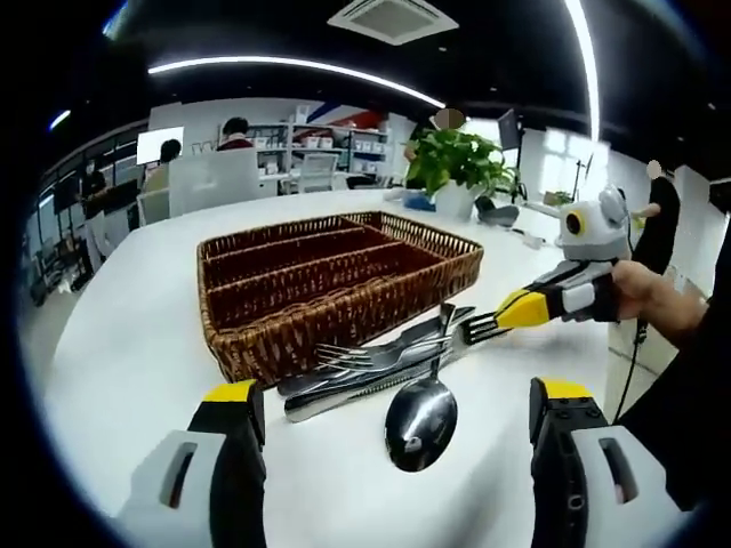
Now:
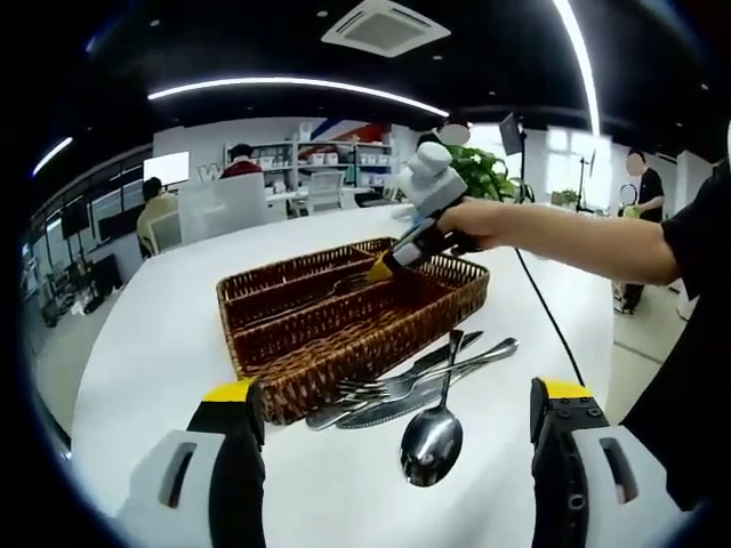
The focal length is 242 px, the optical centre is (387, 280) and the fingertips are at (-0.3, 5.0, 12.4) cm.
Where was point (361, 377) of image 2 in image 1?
[342, 343]
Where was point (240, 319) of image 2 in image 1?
[218, 279]
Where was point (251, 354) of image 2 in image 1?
[225, 313]
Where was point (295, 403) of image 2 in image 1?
[266, 367]
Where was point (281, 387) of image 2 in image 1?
[251, 344]
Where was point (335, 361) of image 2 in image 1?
[314, 318]
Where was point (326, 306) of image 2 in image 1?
[309, 266]
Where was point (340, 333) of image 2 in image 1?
[323, 299]
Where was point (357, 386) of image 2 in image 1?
[338, 352]
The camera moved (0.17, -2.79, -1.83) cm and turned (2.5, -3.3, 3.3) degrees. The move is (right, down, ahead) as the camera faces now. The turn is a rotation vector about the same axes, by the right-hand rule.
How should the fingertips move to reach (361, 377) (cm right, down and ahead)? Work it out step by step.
In image 1: (342, 343)
Lens distortion: too large to triangulate
Depth by eye ≈ 20.8 cm
Right of the camera ≈ -2.4 cm
Down from the camera ≈ 8.8 cm
Offset = (right, down, depth) − fingertips = (-2.4, 8.8, 20.8) − (-0.3, 5.0, 12.4) = (-2.1, 3.8, 8.4) cm
Between the fingers? no
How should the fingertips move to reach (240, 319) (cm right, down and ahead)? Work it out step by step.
In image 1: (218, 279)
Lens distortion: too large to triangulate
Depth by eye ≈ 26.7 cm
Right of the camera ≈ -19.0 cm
Down from the camera ≈ 5.0 cm
Offset = (right, down, depth) − fingertips = (-19.0, 5.0, 26.7) − (-0.3, 5.0, 12.4) = (-18.7, 0.0, 14.3) cm
Between the fingers? no
